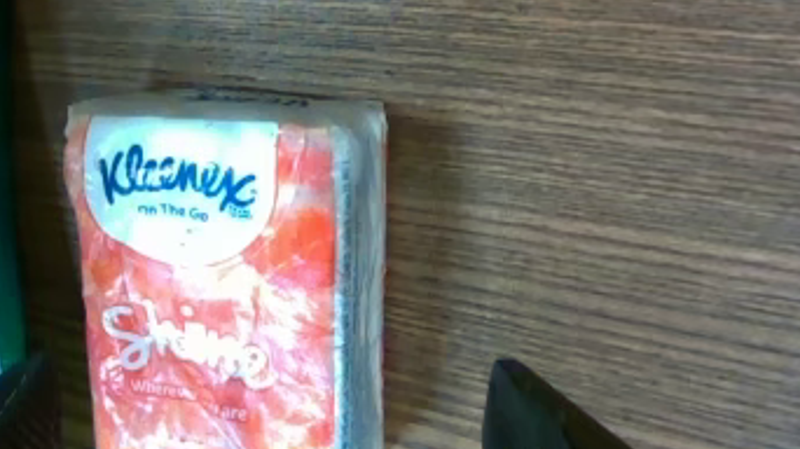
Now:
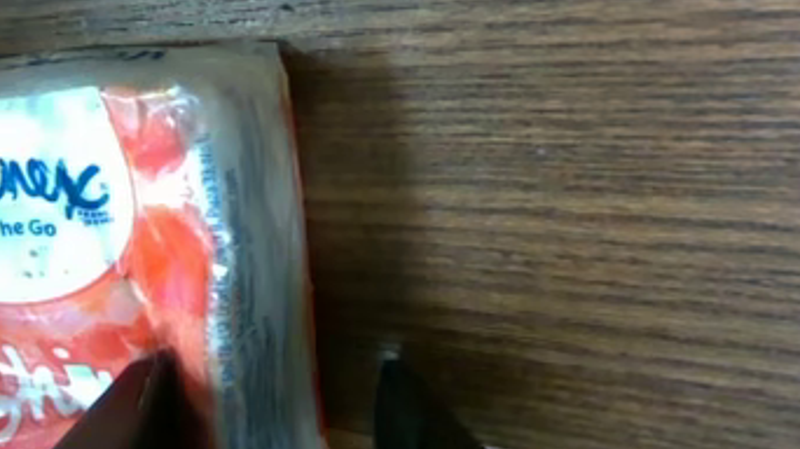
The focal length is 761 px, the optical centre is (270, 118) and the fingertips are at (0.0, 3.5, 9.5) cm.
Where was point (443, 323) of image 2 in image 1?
[461, 296]
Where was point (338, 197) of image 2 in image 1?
[401, 203]
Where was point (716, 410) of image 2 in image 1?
[631, 366]
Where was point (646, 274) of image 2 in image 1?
[599, 274]
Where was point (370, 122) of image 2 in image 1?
[433, 156]
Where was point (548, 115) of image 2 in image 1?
[552, 167]
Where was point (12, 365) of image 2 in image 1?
[147, 316]
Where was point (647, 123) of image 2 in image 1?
[612, 179]
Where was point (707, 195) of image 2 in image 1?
[642, 228]
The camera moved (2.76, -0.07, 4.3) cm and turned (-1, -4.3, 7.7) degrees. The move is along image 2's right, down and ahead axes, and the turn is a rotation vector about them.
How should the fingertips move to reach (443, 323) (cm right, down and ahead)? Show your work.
Same point in image 1: (461, 296)
Lens distortion: small
With the camera's turn undone = (461, 296) rotated by (1, 4.3, -7.7) degrees = (544, 254)
Disparity in x = 544 - 443 = 101 px
Pixels from centre = 544 - 270 = 274 px
Depth = (focal length × move right - pixels from centre × move ahead) / disparity = (761 × 2.76 - 274 × 4.3) / 101 = (2100.36 - 1178.2) / 101 = 922.16 / 101 = 9.1 cm
Right of the camera = (x - centre x) × depth / focal length = (443 - 270) × 9.1 / 761 = 2.1 cm
Down from the camera = (y - centre y) × depth / focal length = (323 - 118) × 9.1 / 761 = 2.5 cm
From the fingertips = (right, down, depth) - fingertips = (2.1, 2.5, 9.1) - (0.0, 3.5, 9.5) = (2.1, -1.0, -0.4) cm
Between the fingers? maybe
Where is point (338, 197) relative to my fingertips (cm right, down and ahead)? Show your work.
Same point in image 1: (401, 203)
Lens distortion: small
With the camera's turn undone = (401, 203) rotated by (1, 4.3, -7.7) degrees = (470, 168)
Disparity in x = 470 - 338 = 132 px
Pixels from centre = 470 - 270 = 200 px
Depth = (focal length × move right - pixels from centre × move ahead) / disparity = (761 × 2.76 - 200 × 4.3) / 132 = (2100.36 - 860) / 132 = 1240.36 / 132 = 9.4 cm
Right of the camera = (x - centre x) × depth / focal length = (338 - 270) × 9.4 / 761 = 0.8 cm
Down from the camera = (y - centre y) × depth / focal length = (197 - 118) × 9.4 / 761 = 1.0 cm
From the fingertips = (right, down, depth) - fingertips = (0.8, 1.0, 9.4) - (0.0, 3.5, 9.5) = (0.8, -2.5, -0.1) cm
Between the fingers? no
